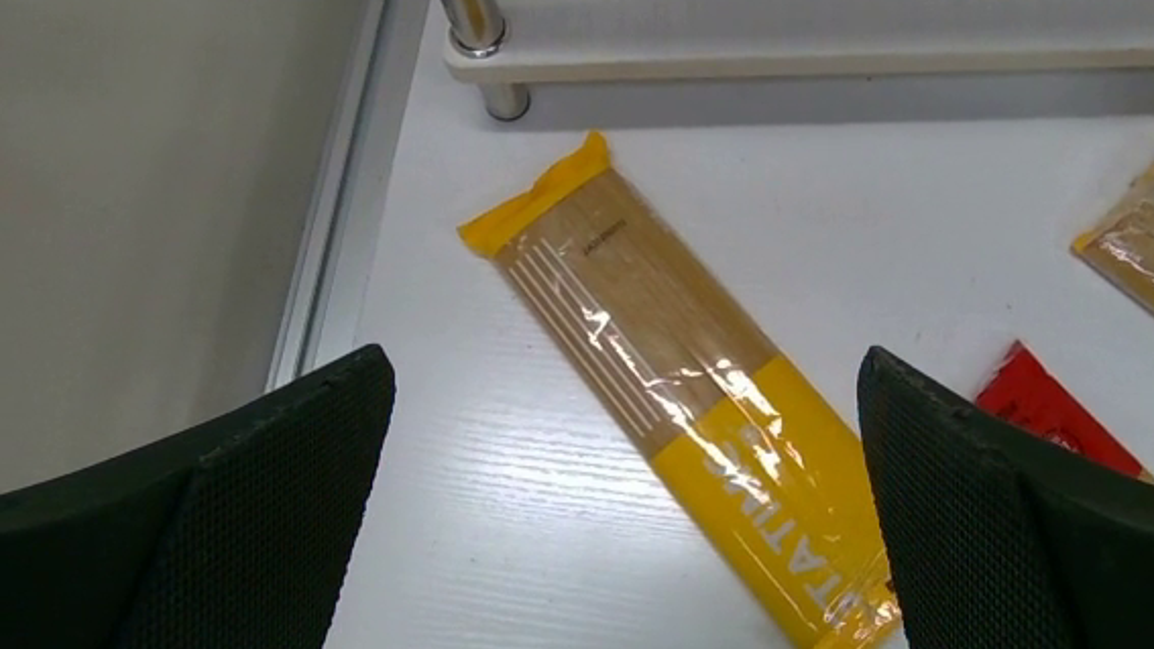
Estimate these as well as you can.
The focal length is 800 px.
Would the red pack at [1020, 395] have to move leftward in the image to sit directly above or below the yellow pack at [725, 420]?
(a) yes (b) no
(a)
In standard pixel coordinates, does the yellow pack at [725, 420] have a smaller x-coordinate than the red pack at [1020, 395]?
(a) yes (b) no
(a)
